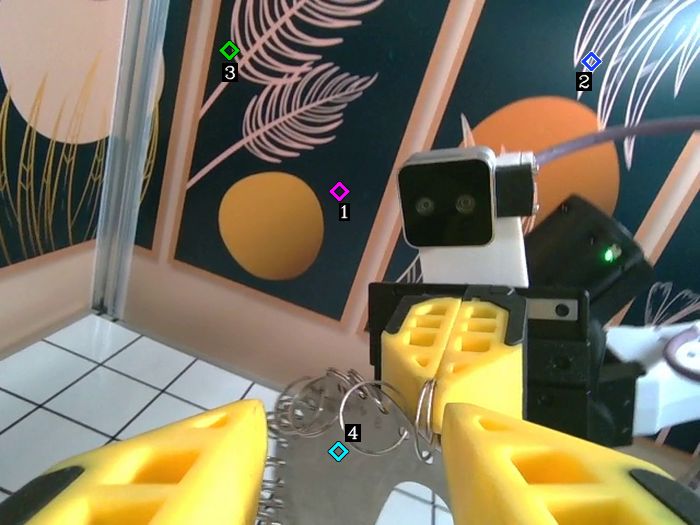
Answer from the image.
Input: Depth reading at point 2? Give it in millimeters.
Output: 547
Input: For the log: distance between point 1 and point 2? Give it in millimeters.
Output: 373
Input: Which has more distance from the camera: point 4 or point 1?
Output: point 1
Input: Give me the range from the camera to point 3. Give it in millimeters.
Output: 627
